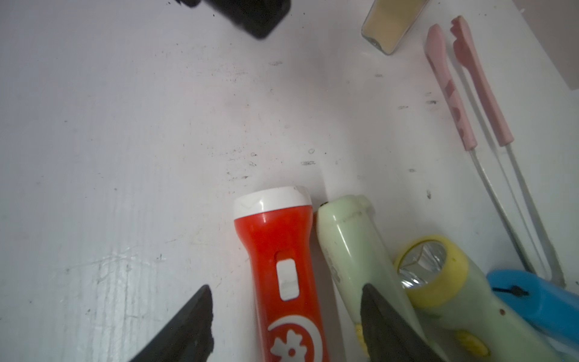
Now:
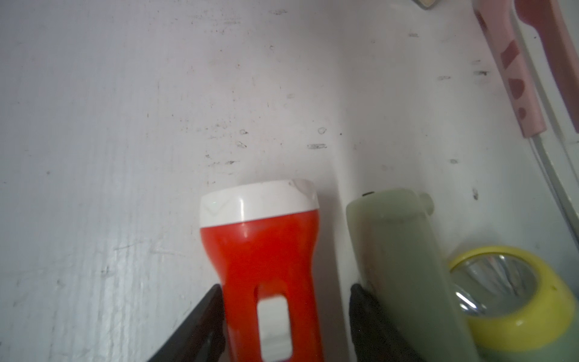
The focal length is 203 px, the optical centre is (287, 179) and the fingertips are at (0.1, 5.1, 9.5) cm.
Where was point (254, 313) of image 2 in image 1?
[274, 270]
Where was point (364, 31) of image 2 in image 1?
[341, 75]
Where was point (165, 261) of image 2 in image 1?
[201, 250]
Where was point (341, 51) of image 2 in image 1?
[324, 91]
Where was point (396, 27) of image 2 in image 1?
[365, 70]
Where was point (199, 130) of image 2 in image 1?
[221, 154]
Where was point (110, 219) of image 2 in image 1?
[160, 221]
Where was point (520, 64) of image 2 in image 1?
[456, 97]
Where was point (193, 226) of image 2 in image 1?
[220, 224]
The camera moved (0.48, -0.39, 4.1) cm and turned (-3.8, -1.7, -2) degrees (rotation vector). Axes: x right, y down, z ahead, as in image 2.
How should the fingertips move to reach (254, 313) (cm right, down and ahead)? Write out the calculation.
Match in image 1: (274, 270)
Lens distortion: small
Without the rotation = (274, 270) rotated by (3.8, 1.7, 2) degrees = (277, 254)
Shift in y = 254 - 313 = -59 px
Pixels from centre = 254 - 179 = 75 px
Depth = (focal length · move down - pixels from centre · move ahead) / shift = (203 · (-0.39) - 75 · 4.1) / (-59) = (-79.17 - 307.5) / (-59) = -386.67 / (-59) = 6.6 cm
Right of the camera ≈ -1.1 cm
Down from the camera ≈ 4.1 cm
Offset = (right, down, depth) - fingertips = (-1.1, 4.1, 6.6) - (0.1, 5.1, 9.5) = (-1.2, -1.0, -2.9) cm
Between the fingers? no
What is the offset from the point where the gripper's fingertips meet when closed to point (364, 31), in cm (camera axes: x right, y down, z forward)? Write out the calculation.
Match in image 1: (341, 75)
Lens distortion: small
Without the rotation = (341, 75) rotated by (3.8, 1.7, 2) degrees = (354, 59)
Shift in y = 59 - 31 = 28 px
Pixels from centre = 59 - 179 = -120 px
Depth = (focal length · move down - pixels from centre · move ahead) / shift = (203 · (-0.39) - (-120) · 4.1) / 28 = (-79.17 - (-492)) / 28 = 412.83 / 28 = 14.7 cm
Right of the camera ≈ 5.6 cm
Down from the camera ≈ -9.9 cm
Offset = (right, down, depth) - fingertips = (5.6, -9.9, 14.7) - (0.1, 5.1, 9.5) = (5.5, -15.0, 5.2) cm
Between the fingers? no
